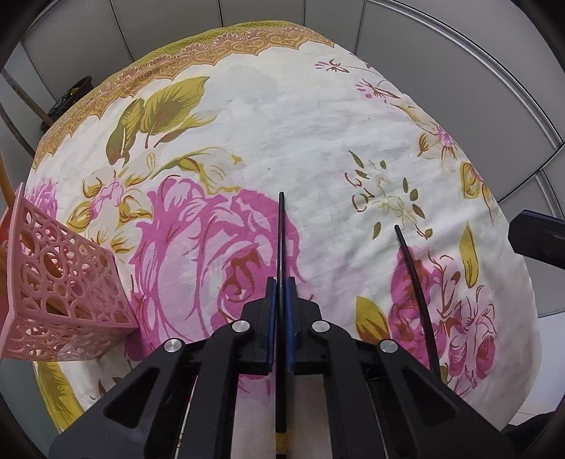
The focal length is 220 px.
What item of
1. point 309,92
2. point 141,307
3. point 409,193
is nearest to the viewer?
point 141,307

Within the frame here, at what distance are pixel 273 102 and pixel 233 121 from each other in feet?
0.147

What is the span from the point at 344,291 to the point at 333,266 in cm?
1.7

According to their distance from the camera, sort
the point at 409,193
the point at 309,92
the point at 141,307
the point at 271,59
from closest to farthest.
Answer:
the point at 141,307
the point at 409,193
the point at 309,92
the point at 271,59

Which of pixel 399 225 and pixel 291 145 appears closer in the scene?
pixel 399 225

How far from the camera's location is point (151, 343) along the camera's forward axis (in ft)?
0.363

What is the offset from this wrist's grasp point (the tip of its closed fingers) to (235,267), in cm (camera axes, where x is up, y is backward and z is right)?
(1.3, 0.0, -2.9)

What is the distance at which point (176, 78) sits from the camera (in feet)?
0.694

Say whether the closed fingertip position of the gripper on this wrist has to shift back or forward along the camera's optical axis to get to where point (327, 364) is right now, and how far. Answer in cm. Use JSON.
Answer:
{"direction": "back", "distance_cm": 6.7}

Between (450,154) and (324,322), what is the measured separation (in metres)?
0.210

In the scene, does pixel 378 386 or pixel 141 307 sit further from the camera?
pixel 141 307

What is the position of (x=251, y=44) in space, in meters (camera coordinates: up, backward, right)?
(0.287, -0.241, -0.047)

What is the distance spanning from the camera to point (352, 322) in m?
0.117

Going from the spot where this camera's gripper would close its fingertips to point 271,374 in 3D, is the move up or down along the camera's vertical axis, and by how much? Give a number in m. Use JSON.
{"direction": "down", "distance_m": 0.048}

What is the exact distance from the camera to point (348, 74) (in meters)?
0.208

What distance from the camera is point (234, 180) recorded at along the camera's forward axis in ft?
0.504

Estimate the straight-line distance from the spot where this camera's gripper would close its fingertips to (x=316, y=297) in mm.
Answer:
22

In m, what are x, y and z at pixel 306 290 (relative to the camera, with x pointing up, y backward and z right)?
(-0.035, -0.125, 0.014)

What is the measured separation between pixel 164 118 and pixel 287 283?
205 millimetres

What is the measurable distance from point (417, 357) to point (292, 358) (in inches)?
3.93

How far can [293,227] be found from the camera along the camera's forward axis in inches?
5.49

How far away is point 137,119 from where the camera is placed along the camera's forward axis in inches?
7.27

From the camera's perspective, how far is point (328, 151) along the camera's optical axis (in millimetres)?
162

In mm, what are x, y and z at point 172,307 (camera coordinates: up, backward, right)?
(-49, -120, -70)

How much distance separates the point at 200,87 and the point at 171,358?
258 millimetres

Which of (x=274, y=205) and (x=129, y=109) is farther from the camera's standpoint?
(x=129, y=109)

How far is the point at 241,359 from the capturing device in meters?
0.066
